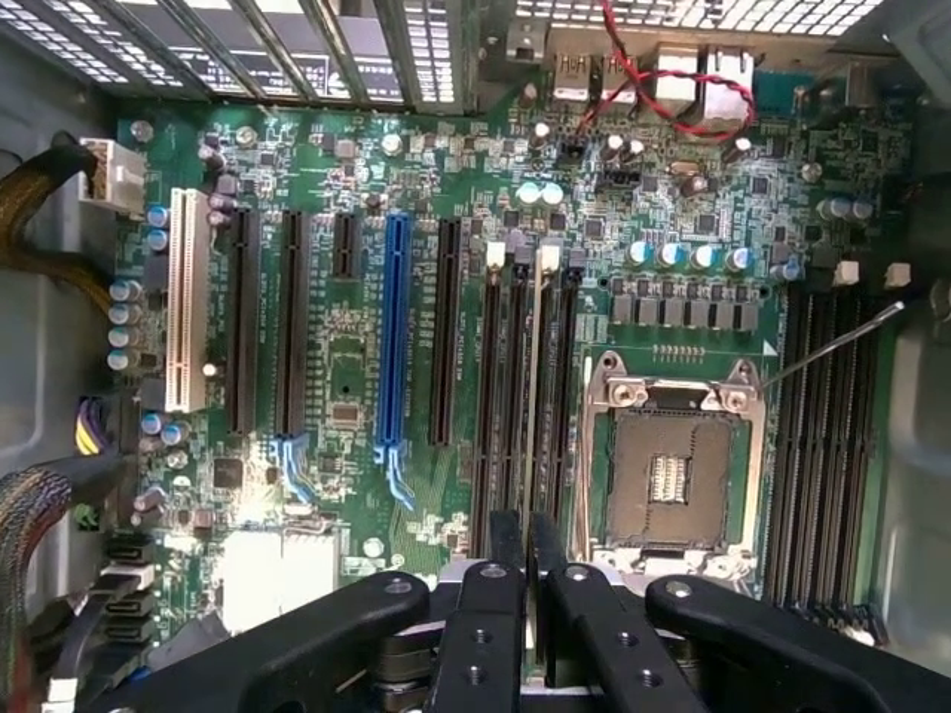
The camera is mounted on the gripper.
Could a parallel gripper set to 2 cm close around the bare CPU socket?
No.
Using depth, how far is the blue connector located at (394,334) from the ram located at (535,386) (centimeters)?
6.0
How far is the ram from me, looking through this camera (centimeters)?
23.6
